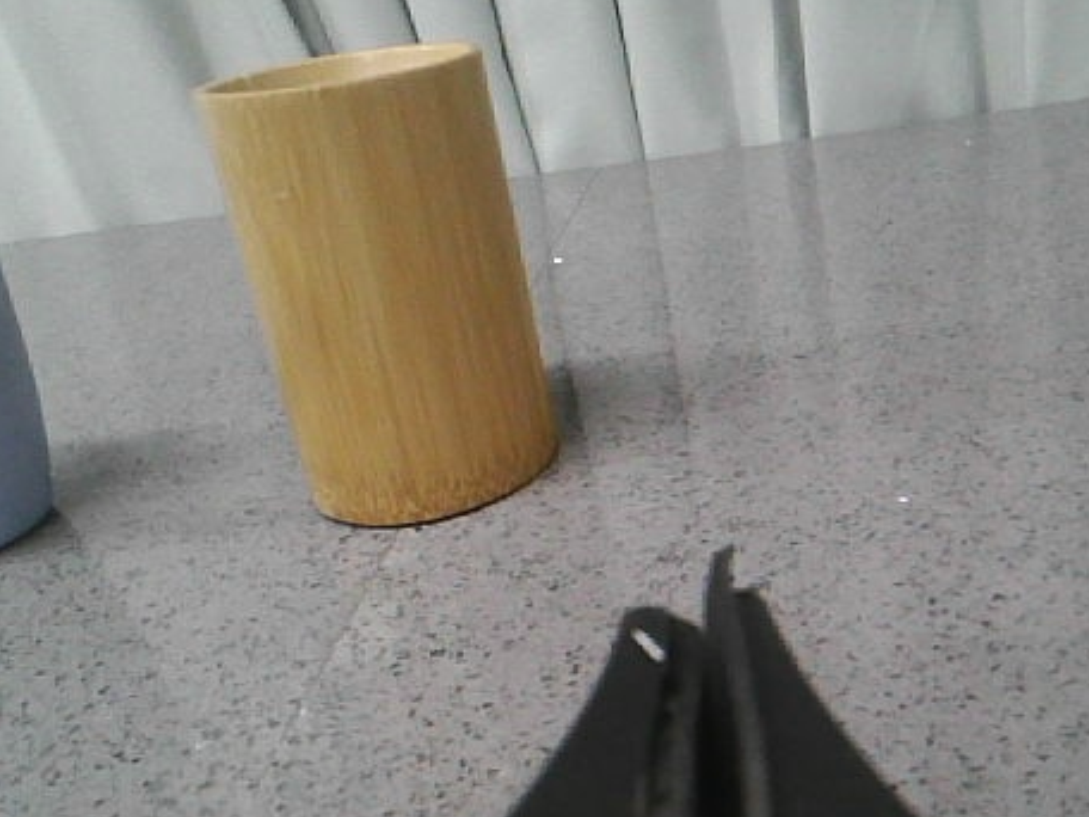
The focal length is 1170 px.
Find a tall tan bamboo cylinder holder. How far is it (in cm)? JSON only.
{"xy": [361, 158], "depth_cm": 31.3}
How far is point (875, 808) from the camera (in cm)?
7.7
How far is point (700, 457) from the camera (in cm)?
36.7
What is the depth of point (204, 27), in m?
0.752
